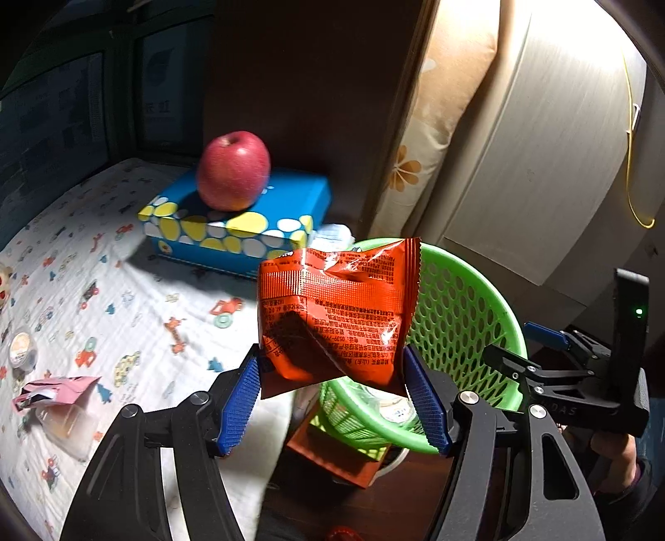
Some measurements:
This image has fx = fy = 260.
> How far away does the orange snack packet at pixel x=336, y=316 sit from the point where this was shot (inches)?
Approx. 4.2 in
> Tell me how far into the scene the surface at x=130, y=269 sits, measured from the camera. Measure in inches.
Approx. 11.4 in
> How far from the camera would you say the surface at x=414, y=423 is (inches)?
Approx. 14.8 in
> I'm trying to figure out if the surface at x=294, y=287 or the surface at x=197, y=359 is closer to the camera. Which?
The surface at x=294, y=287
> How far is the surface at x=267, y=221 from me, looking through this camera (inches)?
Approx. 10.2 in
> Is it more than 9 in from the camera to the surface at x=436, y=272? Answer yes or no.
Yes
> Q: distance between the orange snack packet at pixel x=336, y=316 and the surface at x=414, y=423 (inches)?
Approx. 14.9 in
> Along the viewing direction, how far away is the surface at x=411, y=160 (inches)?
Approx. 22.5 in
